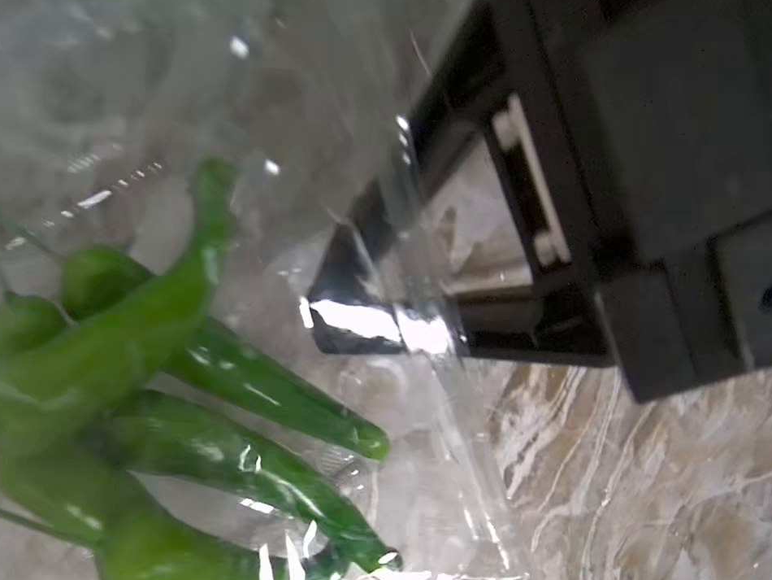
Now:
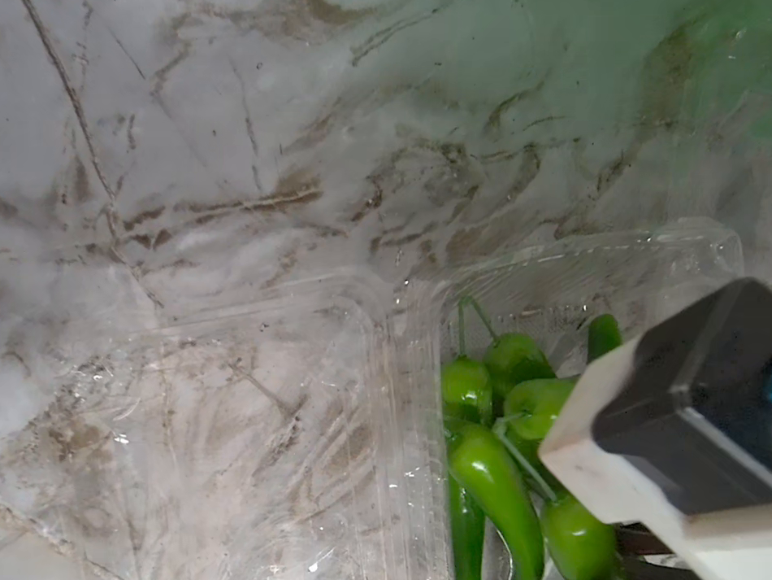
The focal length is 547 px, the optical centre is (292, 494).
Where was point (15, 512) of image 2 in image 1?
out of view
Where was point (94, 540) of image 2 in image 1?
out of view
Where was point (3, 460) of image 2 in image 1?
out of view
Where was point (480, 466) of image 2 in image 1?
moved
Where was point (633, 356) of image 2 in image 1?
moved
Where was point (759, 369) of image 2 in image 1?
moved
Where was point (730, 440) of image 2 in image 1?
moved
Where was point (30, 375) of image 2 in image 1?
out of view
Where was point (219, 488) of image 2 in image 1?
out of view
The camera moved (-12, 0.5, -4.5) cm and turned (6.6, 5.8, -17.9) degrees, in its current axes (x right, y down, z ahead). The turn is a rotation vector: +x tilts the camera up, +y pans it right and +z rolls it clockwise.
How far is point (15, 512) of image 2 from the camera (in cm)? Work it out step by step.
In image 1: out of view, so can't triangulate
Depth ≈ 21.3 cm
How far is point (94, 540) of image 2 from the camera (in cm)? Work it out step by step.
In image 1: out of view, so can't triangulate
Depth ≈ 22.1 cm
